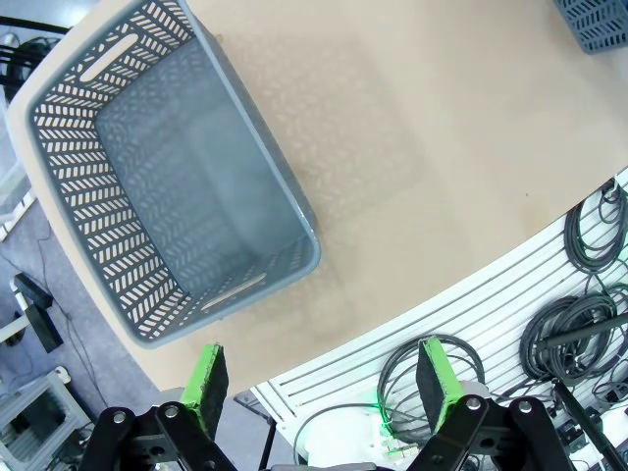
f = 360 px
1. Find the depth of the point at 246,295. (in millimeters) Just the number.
312
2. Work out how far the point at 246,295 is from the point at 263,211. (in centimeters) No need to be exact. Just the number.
13
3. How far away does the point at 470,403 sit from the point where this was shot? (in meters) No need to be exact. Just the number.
0.09
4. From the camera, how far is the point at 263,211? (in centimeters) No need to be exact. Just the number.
41
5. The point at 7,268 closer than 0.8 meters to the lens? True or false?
false
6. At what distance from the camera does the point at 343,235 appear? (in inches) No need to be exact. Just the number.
16
